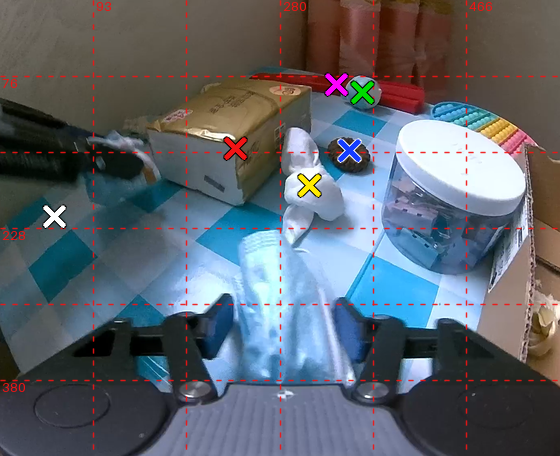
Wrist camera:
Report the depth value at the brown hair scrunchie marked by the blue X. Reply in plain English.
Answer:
Around 280 millimeters.
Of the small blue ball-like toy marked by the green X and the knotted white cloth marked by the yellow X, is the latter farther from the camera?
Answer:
nope
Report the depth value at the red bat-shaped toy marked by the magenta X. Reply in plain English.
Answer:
About 403 millimeters.
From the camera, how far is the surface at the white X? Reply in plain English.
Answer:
Estimated at 231 millimeters.
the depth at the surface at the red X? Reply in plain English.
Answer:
Close to 196 millimeters.
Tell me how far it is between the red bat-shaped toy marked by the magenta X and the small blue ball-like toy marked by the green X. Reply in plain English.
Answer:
Close to 73 millimeters.
